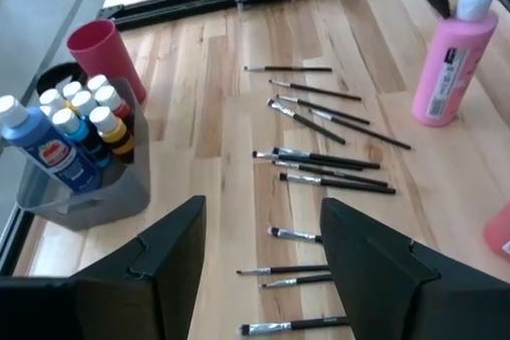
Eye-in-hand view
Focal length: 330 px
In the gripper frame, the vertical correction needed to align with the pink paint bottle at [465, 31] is 7cm up.
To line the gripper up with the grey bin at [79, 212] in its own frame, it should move 20cm left and 14cm down.
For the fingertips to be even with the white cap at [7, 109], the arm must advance 24cm.
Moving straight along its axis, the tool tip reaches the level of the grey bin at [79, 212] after 25cm.
